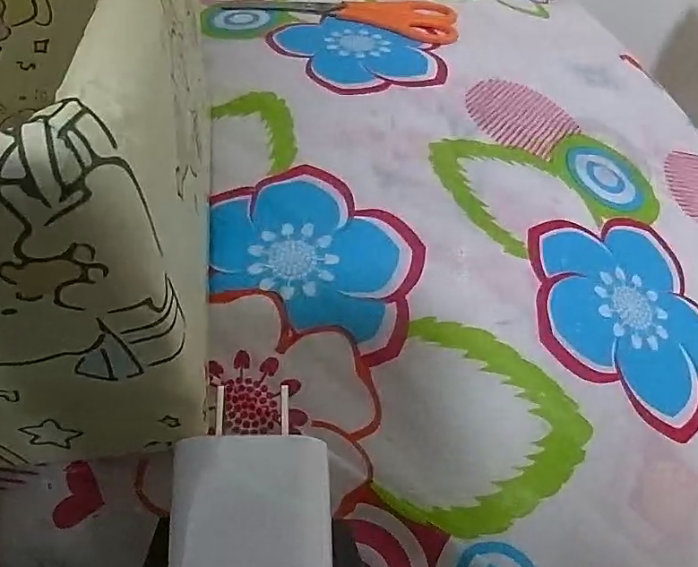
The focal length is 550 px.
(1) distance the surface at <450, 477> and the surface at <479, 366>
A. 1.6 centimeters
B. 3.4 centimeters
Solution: B.
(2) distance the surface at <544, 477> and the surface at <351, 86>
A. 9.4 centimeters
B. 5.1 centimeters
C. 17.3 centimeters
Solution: C.
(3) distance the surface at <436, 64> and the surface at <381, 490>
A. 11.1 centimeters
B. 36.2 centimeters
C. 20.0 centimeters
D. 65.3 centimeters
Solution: C.
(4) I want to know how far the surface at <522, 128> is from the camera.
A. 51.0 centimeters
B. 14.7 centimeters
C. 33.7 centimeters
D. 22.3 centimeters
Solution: D.
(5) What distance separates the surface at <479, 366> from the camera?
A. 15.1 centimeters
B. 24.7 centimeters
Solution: A.
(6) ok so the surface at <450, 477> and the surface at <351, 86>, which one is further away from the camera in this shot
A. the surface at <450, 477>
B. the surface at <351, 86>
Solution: B.
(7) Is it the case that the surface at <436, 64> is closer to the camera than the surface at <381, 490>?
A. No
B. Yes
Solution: A.
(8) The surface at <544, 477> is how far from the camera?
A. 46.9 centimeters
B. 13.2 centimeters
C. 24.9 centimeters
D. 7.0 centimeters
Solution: B.
